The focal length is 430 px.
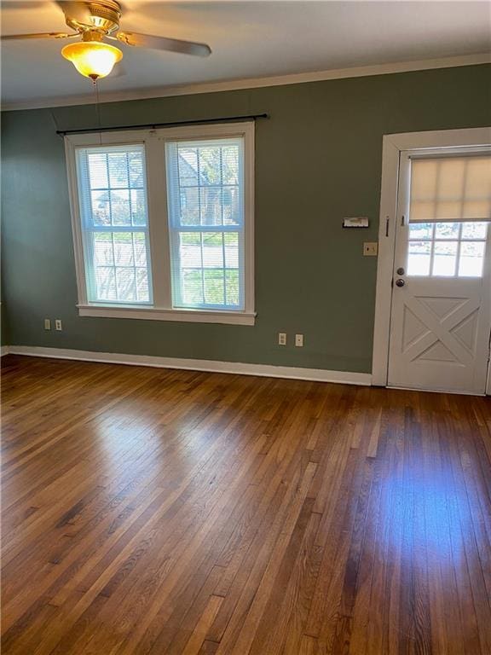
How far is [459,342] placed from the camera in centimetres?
367

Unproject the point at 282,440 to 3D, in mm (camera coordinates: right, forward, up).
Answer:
(251, 2932, -766)

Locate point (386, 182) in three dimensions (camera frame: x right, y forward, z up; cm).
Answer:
(117, 359, 121)

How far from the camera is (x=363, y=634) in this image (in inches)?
59.6

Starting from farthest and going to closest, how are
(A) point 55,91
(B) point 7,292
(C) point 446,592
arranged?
(B) point 7,292 → (A) point 55,91 → (C) point 446,592

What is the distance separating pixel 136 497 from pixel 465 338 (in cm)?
290

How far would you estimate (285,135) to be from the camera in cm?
378

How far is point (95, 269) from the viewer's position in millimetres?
4664

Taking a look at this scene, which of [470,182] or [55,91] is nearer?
[470,182]

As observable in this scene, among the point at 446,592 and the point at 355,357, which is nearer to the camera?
the point at 446,592

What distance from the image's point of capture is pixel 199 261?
4254 mm

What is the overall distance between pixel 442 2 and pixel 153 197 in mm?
2752

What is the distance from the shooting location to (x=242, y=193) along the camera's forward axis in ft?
13.0

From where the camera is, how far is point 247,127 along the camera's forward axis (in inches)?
151

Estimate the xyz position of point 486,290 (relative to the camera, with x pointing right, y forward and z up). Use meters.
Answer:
(1.97, 3.54, 0.30)

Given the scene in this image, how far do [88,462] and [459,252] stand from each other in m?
3.21

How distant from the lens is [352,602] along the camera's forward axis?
164 cm

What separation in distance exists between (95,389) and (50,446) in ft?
3.59

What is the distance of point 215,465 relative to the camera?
2.62 metres

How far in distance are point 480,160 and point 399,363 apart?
1.75m

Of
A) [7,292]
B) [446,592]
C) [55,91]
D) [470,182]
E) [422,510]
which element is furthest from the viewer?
[7,292]

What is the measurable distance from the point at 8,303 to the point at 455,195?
15.5 feet

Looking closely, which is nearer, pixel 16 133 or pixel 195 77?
pixel 195 77
